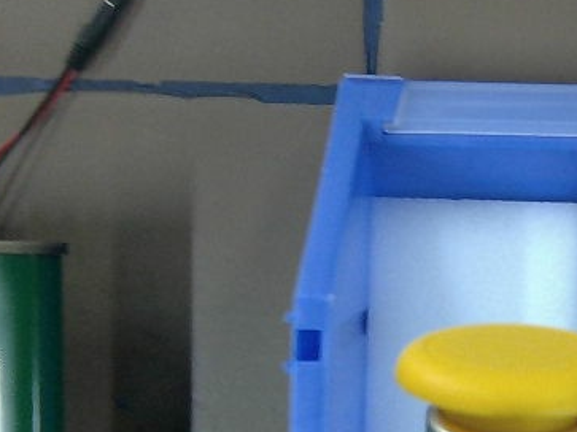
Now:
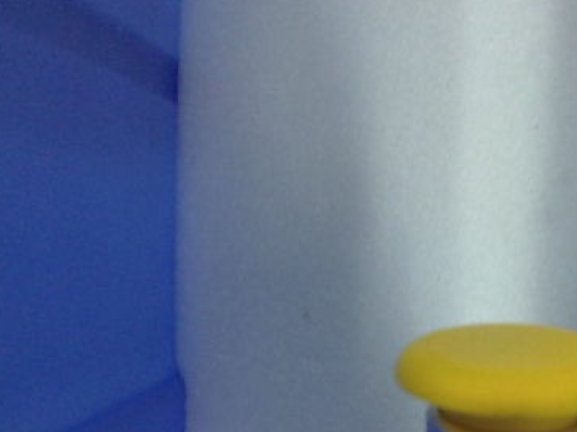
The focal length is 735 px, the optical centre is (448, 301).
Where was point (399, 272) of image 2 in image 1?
hidden
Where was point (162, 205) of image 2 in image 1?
[362, 393]
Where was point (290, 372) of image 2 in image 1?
out of view
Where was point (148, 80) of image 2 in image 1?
[361, 333]
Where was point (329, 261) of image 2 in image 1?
hidden
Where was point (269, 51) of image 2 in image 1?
[416, 303]
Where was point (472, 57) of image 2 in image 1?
[529, 305]
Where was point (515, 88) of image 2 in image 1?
[553, 321]
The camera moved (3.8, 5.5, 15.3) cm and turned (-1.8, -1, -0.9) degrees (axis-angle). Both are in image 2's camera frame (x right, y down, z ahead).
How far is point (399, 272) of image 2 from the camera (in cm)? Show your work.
In image 1: hidden, so can't triangulate
Depth ~ 19.5 cm
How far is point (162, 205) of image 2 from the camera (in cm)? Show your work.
In image 1: (362, 393)
Lens distortion: small
With the camera's turn undone = (362, 393) rotated by (1.8, 1, 0.9) degrees = (374, 368)
Parallax in x = 374 - 162 = 212 px
Pixels from centre = 374 - 448 = -74 px
Depth = (focal length * move right - pixels from centre * move ahead) / parallax = (735 * 3.8 - (-74) * 15.3) / 212 = (2793 - (-1132.2)) / 212 = 3925.2 / 212 = 18.5 cm
